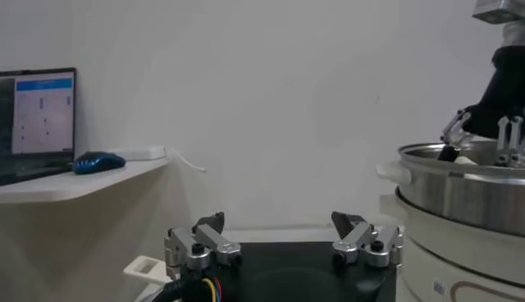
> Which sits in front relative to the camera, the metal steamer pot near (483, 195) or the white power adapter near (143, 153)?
the metal steamer pot
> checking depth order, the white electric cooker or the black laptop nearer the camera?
the white electric cooker
